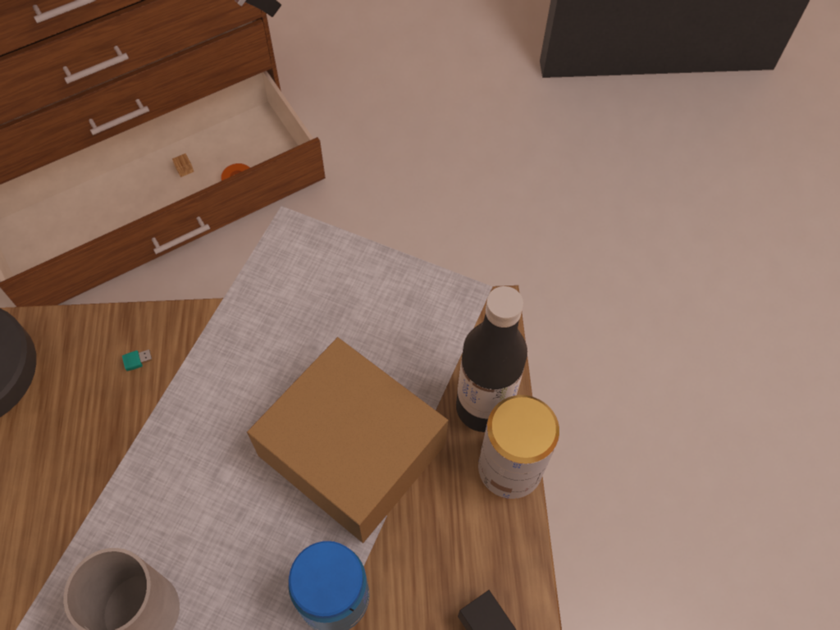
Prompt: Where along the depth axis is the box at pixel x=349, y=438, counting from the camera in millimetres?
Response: 826mm

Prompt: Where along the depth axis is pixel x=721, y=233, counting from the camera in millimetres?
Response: 1901mm

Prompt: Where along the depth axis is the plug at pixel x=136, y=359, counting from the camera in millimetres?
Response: 933mm

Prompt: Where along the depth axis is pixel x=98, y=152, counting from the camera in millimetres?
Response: 1885mm

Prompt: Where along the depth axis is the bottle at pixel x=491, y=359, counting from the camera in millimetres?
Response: 770mm

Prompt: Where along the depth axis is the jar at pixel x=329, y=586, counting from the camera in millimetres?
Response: 740mm

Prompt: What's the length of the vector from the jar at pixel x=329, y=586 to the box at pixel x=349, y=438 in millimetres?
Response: 144mm

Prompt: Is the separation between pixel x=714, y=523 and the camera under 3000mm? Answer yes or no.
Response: yes

